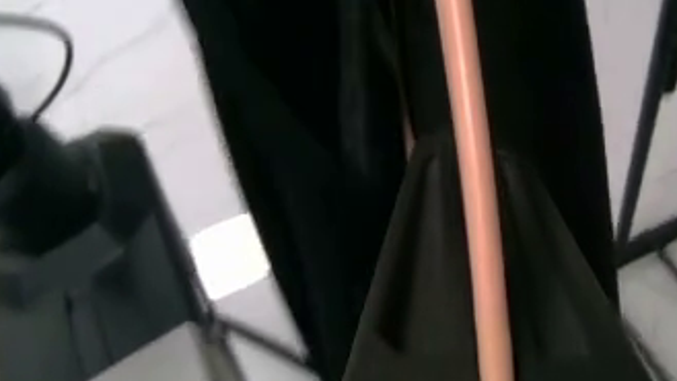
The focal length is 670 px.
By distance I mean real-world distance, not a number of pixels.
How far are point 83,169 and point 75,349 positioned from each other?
13.5 cm

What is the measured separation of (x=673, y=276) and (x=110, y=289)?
102.5cm

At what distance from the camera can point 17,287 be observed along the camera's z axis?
51.8 centimetres

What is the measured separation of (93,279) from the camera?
19.93 inches

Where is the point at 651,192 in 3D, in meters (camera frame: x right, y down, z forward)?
(0.628, 0.005, 1.278)

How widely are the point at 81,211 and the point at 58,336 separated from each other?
0.092 metres

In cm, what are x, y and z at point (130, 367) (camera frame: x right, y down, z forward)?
(-13.5, 11.6, 45.8)

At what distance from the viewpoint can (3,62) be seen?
189.3 centimetres

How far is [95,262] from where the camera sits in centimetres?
51.1

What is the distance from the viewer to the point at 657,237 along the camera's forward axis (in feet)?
3.894

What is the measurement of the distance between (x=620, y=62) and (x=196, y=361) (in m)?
1.335

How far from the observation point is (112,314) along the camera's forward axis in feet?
1.596

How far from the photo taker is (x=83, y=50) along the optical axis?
1.846 metres

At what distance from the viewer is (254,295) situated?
131.6 cm

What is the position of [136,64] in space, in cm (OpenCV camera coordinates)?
(-51.5, -32.6, 176.8)

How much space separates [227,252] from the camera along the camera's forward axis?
54.48 inches
